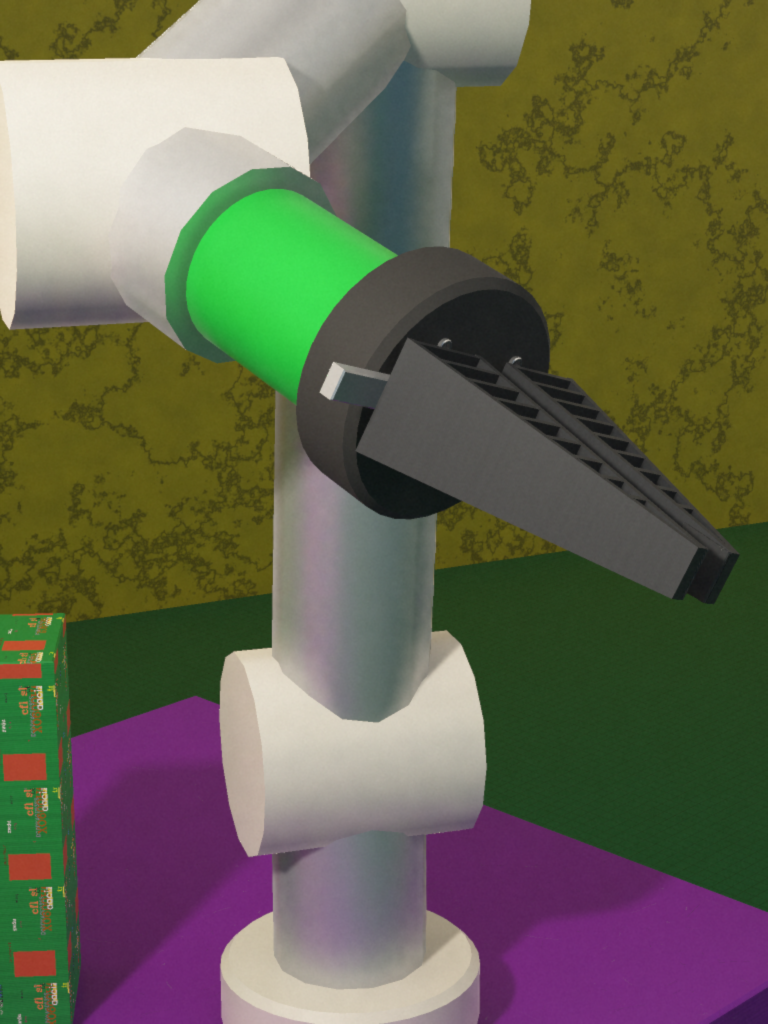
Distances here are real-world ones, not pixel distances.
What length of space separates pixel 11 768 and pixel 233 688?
10.8 centimetres

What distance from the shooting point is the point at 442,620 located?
368.1cm

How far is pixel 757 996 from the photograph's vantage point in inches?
41.20

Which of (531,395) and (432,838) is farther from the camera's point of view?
(432,838)

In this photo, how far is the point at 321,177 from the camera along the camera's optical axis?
84.5 cm

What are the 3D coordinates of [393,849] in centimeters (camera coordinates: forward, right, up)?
(96.3, 0.4, -15.5)

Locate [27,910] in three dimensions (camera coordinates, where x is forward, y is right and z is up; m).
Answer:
(0.985, -0.167, -0.187)

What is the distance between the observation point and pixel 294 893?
974mm

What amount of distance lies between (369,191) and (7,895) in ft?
1.24

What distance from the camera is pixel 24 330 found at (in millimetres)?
3508

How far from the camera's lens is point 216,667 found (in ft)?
11.33

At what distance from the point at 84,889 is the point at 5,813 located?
7.68 inches

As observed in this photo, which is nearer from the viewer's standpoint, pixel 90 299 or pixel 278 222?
pixel 278 222

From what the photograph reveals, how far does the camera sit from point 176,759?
1331 millimetres

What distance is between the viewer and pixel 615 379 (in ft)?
13.24

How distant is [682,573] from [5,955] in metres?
0.53

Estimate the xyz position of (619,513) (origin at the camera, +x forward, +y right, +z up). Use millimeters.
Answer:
(583, 65, 0)

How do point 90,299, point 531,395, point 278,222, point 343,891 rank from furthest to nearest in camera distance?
point 343,891
point 90,299
point 278,222
point 531,395

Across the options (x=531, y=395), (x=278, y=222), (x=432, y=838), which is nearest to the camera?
(x=531, y=395)

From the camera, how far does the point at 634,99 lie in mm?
3899

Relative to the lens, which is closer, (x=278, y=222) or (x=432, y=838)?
(x=278, y=222)

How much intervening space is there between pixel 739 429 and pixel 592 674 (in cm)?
95.6

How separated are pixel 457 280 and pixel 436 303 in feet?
0.04
